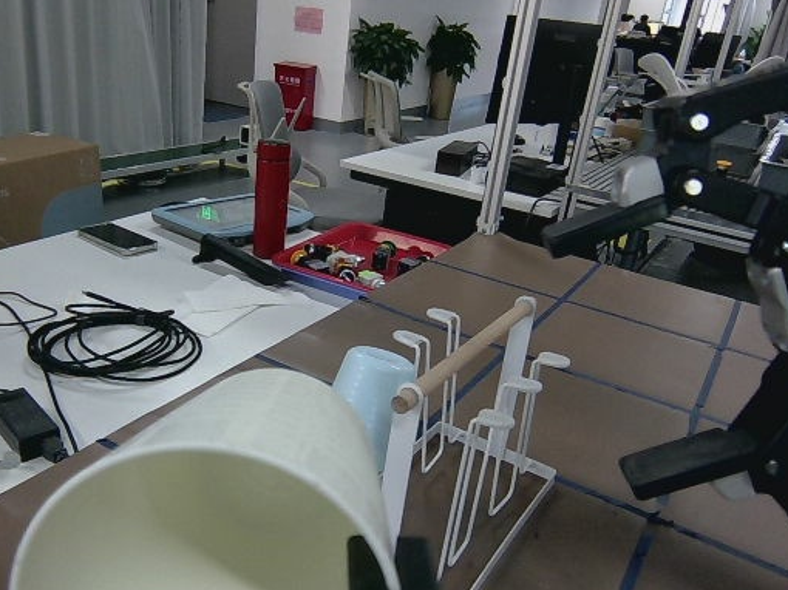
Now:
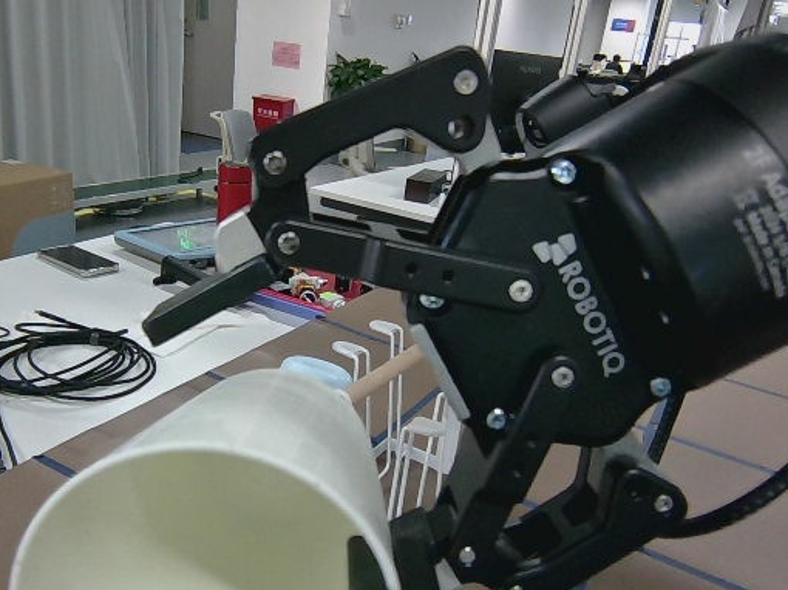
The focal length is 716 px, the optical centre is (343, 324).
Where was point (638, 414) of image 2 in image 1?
moved
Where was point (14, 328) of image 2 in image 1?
[63, 308]
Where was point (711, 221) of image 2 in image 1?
moved
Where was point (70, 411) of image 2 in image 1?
[122, 392]
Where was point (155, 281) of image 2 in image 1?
[194, 260]
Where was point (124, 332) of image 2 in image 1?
[169, 313]
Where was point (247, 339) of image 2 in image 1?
[290, 320]
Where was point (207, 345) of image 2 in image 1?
[250, 325]
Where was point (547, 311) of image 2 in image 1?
moved
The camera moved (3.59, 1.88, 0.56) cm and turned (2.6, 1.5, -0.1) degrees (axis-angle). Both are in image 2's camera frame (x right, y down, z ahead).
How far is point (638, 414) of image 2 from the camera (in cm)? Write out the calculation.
Same point in image 1: it moved, so can't triangulate
Depth by eye ~ 19.1 cm
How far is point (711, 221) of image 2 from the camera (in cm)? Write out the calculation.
Same point in image 1: it moved, so can't triangulate
Depth by eye ~ 15.8 cm
